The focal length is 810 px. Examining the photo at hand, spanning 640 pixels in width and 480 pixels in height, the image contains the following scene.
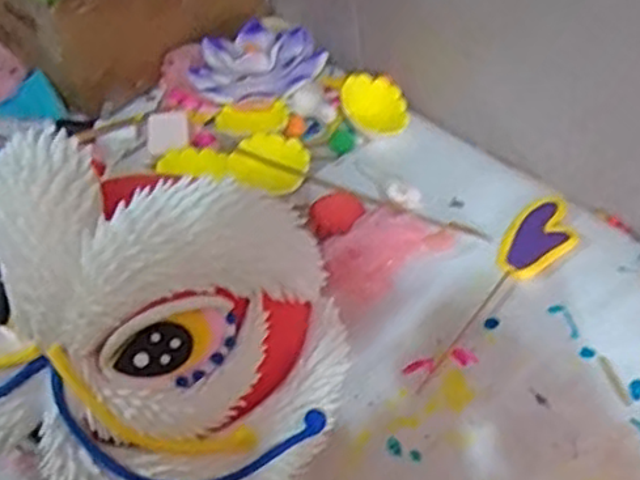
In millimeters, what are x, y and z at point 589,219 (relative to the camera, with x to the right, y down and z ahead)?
(185, -15, 543)

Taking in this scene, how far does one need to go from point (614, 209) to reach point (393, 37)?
23.1cm

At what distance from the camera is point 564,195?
56.8 centimetres

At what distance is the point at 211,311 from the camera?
15.01 inches

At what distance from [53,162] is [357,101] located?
299 millimetres

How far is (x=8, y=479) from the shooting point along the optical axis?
1.483 feet

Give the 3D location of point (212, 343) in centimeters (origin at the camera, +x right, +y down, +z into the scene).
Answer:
(-5.1, 4.9, 38.7)

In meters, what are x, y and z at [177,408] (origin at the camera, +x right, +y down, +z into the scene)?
(-0.065, 0.078, 0.374)

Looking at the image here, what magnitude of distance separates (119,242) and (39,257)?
39 mm

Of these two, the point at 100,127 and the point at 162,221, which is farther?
the point at 100,127

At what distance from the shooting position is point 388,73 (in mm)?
665

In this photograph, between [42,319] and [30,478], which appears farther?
[30,478]

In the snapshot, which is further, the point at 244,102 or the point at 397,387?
the point at 244,102

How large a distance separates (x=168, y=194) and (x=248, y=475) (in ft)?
0.45

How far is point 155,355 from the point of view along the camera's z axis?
37.0 centimetres

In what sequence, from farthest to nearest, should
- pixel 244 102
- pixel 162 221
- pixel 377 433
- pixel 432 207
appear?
pixel 244 102, pixel 432 207, pixel 377 433, pixel 162 221

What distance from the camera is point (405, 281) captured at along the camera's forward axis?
1.700 feet

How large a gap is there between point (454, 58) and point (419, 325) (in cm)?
22.0

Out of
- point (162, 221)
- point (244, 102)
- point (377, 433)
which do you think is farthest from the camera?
point (244, 102)

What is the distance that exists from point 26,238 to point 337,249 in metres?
0.21

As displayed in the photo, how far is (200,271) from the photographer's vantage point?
0.37 meters

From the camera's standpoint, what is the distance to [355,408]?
1.496 feet

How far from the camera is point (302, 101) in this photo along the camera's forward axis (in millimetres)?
654
